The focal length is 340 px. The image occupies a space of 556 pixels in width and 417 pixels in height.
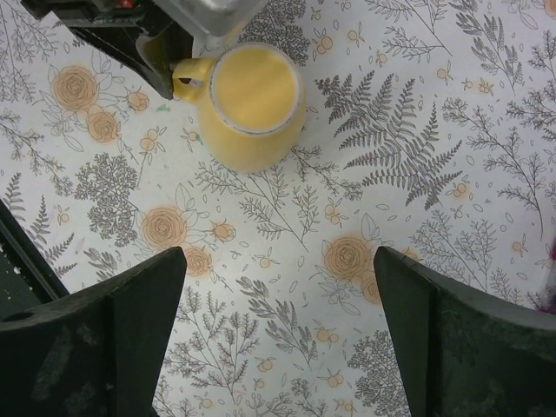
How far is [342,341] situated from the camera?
32.3cm

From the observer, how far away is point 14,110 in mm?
301

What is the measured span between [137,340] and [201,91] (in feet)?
0.532

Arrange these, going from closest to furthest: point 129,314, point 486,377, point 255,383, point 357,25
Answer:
point 486,377 < point 129,314 < point 357,25 < point 255,383

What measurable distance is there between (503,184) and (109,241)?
0.371 m

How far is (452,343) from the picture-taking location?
0.083 meters

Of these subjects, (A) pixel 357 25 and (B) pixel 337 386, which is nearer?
(A) pixel 357 25

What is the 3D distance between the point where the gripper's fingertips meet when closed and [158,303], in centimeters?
5.3

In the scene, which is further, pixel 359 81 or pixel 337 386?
pixel 337 386

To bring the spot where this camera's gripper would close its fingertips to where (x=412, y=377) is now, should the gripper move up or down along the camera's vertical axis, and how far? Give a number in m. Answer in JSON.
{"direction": "down", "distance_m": 0.034}

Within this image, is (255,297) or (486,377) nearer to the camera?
(486,377)

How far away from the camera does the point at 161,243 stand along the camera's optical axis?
0.313 m

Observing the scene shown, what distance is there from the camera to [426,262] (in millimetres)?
320

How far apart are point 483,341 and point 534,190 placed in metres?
0.319

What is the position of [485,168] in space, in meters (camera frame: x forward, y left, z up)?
(0.314, -0.190, 0.040)

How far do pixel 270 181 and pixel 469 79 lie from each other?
204 mm

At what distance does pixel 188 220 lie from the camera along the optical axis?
312mm

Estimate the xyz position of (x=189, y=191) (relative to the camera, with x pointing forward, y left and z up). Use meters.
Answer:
(0.310, 0.083, 0.019)

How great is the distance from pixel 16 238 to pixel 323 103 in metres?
0.307

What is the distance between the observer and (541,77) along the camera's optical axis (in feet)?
1.015

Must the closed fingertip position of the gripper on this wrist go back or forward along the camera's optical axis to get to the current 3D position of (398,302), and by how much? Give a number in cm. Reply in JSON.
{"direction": "back", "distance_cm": 2.9}

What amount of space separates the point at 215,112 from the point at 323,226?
0.512 feet

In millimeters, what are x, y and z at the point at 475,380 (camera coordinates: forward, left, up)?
(73, -42, -36)

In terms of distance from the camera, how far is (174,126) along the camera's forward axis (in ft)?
1.002

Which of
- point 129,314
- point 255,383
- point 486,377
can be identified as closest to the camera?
point 486,377

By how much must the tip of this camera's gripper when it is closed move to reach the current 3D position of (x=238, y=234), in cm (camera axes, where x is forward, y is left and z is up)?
(16.5, 3.8, -0.2)

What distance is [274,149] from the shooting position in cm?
22.7
